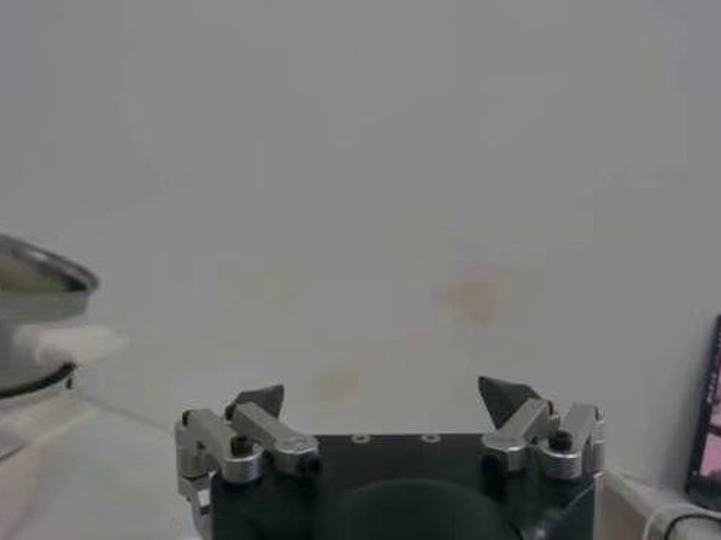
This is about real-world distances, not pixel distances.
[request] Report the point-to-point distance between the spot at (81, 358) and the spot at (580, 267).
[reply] ~59.5 cm.
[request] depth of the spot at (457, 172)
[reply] ~65.9 cm.
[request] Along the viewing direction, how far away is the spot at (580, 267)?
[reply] ~66.0 cm.
